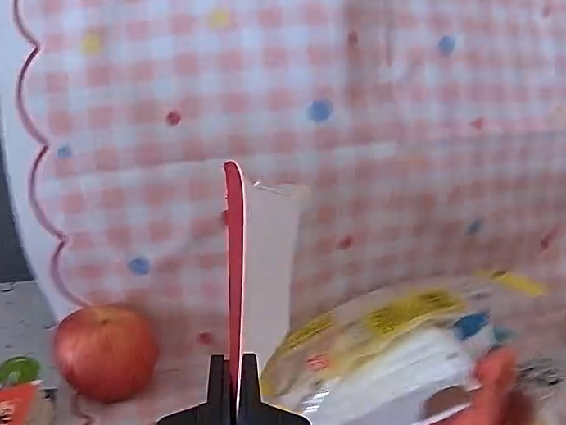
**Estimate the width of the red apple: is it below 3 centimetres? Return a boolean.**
false

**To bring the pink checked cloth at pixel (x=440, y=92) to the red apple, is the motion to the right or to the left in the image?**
left

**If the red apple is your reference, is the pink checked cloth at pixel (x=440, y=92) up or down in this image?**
up

